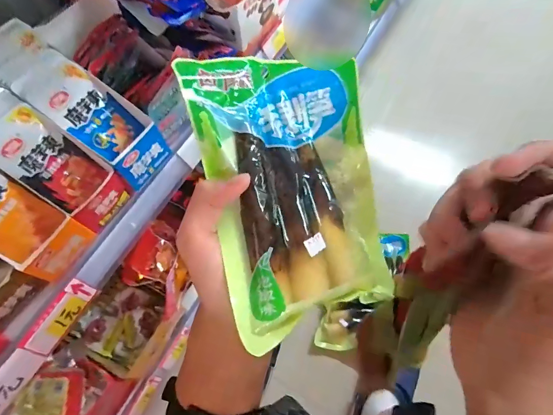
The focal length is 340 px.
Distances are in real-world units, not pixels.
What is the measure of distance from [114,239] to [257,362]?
0.277 meters

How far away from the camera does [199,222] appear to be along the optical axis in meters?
0.221

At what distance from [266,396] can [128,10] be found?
0.834 m

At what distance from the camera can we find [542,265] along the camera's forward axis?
0.145 meters

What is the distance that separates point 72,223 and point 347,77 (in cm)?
32.5

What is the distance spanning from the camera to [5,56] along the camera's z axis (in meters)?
0.375

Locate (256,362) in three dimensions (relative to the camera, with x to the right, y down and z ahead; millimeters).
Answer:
(-15, 115, 250)

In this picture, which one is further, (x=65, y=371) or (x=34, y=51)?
(x=65, y=371)

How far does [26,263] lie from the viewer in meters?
0.342

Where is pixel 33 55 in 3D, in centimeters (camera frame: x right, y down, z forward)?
(-27.6, -17.3, 37.9)

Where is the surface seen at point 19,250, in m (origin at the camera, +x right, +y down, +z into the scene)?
(-0.272, 0.045, 0.352)

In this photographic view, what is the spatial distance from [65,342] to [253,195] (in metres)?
0.527

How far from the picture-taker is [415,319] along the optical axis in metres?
0.240

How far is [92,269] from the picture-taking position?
41.5cm

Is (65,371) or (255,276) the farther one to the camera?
(65,371)

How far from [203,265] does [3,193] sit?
27.0cm

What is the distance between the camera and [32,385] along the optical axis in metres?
0.537

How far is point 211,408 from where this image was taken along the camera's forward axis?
9.40 inches

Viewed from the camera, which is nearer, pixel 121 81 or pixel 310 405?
pixel 121 81

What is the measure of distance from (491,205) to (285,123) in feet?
0.511

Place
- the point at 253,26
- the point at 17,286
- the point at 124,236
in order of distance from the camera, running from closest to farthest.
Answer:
1. the point at 17,286
2. the point at 124,236
3. the point at 253,26

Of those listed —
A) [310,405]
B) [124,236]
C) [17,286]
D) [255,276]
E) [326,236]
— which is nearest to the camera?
[255,276]

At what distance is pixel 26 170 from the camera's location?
36.4 cm
